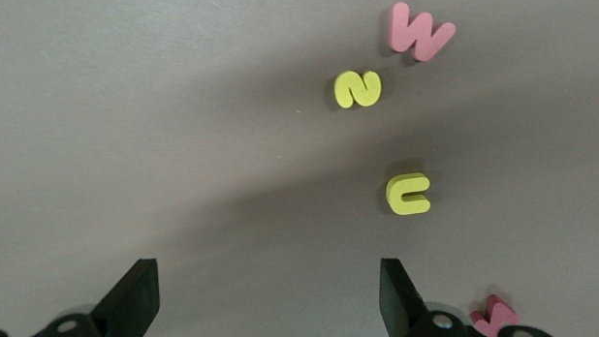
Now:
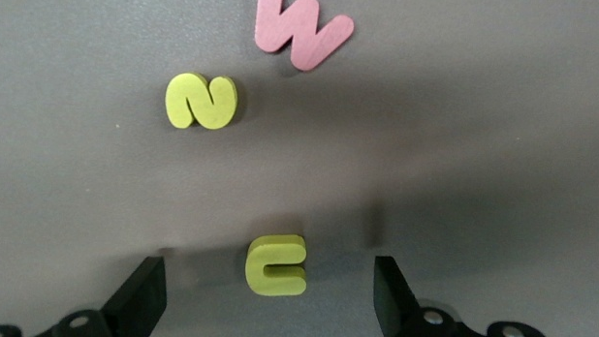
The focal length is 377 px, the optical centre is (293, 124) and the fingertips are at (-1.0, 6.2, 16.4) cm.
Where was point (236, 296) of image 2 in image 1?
[381, 218]
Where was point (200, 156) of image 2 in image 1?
[355, 125]
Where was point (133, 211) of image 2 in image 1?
[311, 167]
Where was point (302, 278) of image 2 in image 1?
[428, 200]
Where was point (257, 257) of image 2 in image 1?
[397, 189]
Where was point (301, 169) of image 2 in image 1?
[421, 129]
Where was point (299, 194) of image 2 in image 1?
[420, 144]
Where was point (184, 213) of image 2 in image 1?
[345, 165]
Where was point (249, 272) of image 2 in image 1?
[392, 200]
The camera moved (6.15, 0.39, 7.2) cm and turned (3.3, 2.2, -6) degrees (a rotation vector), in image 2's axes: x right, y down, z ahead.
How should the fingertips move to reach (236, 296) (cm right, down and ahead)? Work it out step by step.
Match in image 1: (381, 218)
Lens distortion: small
Corrected for the turn = (381, 218) rotated by (-3.3, -2.2, 6) degrees = (356, 249)
Shift in x = 356 - 236 = 120 px
Pixels from centre = 356 - 293 = 63 px
Depth = (focal length * move right - pixels from centre * move ahead) / shift = (377 * 6.15 - 63 * 7.2) / 120 = (2318.55 - 453.6) / 120 = 1864.95 / 120 = 15.5 cm
Right of the camera = (x - centre x) * depth / focal length = (236 - 293) * 15.5 / 377 = -2.3 cm
Down from the camera = (y - centre y) * depth / focal length = (296 - 124) * 15.5 / 377 = 7.1 cm
From the fingertips = (right, down, depth) - fingertips = (-2.3, 7.1, 15.5) - (-1.0, 6.2, 16.4) = (-1.3, 0.9, -0.9) cm
Would the fingertips close on that exact spot? yes
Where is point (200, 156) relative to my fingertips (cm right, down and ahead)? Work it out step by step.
Match in image 1: (355, 125)
Lens distortion: small
Corrected for the turn = (355, 125) rotated by (-3.3, -2.2, 6) degrees = (339, 152)
Shift in x = 339 - 200 = 139 px
Pixels from centre = 339 - 293 = 46 px
Depth = (focal length * move right - pixels from centre * move ahead) / shift = (377 * 6.15 - 46 * 7.2) / 139 = (2318.55 - 331.2) / 139 = 1987.35 / 139 = 14.3 cm
Right of the camera = (x - centre x) * depth / focal length = (200 - 293) * 14.3 / 377 = -3.5 cm
Down from the camera = (y - centre y) * depth / focal length = (156 - 124) * 14.3 / 377 = 1.2 cm
From the fingertips = (right, down, depth) - fingertips = (-3.5, 1.2, 14.3) - (-1.0, 6.2, 16.4) = (-2.5, -5.0, -2.1) cm
Would the fingertips close on that exact spot? no
